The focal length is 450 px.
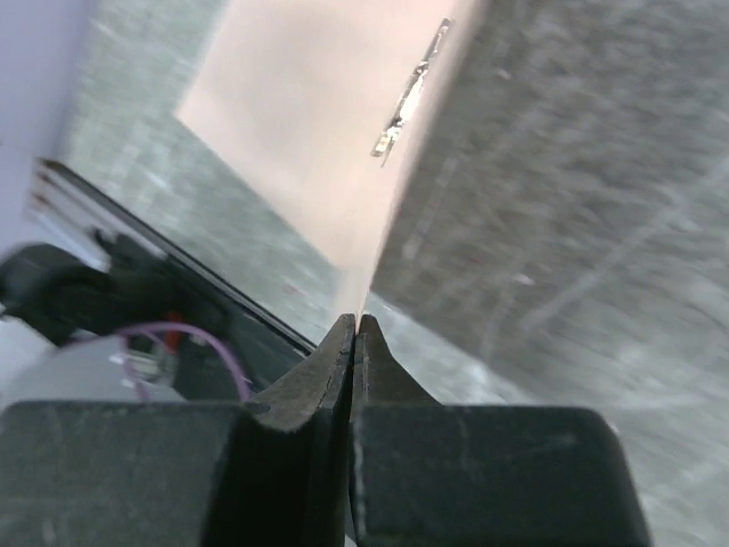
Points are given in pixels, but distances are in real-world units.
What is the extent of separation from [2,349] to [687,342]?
1.580 ft

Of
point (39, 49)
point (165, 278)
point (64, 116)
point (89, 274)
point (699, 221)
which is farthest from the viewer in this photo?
point (64, 116)

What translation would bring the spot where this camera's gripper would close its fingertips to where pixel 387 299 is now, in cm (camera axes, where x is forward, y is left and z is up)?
(20.9, -1.7, -0.4)

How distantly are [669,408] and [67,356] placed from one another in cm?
66.3

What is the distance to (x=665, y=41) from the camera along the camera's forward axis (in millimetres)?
262

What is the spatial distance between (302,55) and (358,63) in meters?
0.060

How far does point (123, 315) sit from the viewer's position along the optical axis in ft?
1.365

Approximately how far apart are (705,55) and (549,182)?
0.349 ft

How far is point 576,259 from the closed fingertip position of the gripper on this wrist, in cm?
19.8

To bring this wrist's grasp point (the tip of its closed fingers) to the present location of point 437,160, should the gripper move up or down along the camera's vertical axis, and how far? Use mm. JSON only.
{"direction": "up", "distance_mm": 101}

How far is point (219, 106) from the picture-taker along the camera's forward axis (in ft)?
1.447

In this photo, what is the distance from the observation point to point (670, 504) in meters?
0.269

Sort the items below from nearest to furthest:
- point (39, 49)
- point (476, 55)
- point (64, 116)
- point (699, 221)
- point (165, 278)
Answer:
1. point (699, 221)
2. point (476, 55)
3. point (165, 278)
4. point (39, 49)
5. point (64, 116)

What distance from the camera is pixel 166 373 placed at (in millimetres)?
489

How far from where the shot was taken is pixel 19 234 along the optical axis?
2.047 feet

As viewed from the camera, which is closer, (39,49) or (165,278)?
(165,278)

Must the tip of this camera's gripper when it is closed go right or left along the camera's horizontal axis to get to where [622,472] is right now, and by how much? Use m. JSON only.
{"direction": "right", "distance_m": 0.023}

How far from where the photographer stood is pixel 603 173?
0.919 ft

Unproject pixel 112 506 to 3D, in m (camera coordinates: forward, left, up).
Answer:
(0.029, 0.017, -0.016)

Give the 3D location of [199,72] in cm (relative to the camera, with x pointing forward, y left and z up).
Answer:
(45.2, 17.7, 20.2)

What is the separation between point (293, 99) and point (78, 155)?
0.352 meters

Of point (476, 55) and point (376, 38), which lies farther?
point (376, 38)

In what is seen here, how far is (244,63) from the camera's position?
0.423 meters

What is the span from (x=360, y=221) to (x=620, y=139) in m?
0.192

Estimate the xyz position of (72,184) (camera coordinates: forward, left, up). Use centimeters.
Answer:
(57.2, 38.9, 11.2)

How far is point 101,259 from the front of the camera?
0.543m
